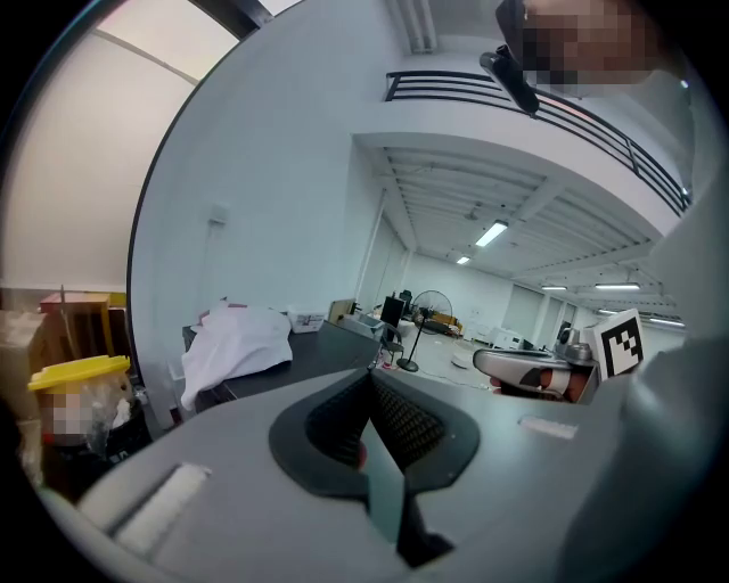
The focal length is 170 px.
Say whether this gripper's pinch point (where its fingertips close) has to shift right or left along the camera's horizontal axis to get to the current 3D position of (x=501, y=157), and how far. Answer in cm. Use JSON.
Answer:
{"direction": "right", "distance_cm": 107.8}

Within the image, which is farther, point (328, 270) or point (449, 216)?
point (449, 216)

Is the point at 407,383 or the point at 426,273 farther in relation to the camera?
the point at 426,273

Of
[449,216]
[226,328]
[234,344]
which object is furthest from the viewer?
[449,216]

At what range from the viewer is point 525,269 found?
3839 millimetres

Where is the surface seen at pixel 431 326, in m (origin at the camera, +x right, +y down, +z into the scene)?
(2.061, 1.231, 5.244)

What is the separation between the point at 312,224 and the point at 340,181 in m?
0.506

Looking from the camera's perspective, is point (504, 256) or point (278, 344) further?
point (504, 256)

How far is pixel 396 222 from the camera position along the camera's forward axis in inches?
140.82

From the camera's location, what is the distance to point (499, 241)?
3.068 meters

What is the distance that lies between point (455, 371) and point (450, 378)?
399mm

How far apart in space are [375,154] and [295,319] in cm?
195.0

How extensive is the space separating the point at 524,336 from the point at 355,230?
6237 millimetres

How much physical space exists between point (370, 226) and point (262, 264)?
64.69 inches

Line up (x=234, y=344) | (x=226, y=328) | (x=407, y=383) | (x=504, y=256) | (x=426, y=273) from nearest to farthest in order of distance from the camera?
(x=407, y=383)
(x=234, y=344)
(x=226, y=328)
(x=504, y=256)
(x=426, y=273)

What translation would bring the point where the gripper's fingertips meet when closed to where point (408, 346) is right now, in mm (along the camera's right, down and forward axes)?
(900, 1234, 3476)

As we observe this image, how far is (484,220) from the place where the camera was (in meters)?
2.518

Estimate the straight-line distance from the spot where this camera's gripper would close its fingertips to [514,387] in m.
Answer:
0.157

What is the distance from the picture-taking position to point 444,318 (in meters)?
5.253

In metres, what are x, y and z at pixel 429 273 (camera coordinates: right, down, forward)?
(2.065, -0.459, 5.411)

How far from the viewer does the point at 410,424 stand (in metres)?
0.063

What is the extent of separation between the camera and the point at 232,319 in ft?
1.305

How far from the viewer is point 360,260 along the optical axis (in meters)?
2.293

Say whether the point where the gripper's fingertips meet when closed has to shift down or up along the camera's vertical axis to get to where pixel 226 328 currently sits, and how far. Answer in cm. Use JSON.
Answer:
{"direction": "down", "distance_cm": 5.0}

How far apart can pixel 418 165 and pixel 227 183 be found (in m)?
2.052

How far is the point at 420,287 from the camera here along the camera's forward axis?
5528mm

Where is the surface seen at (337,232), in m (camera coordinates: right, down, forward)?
(-0.282, -0.538, 1.620)
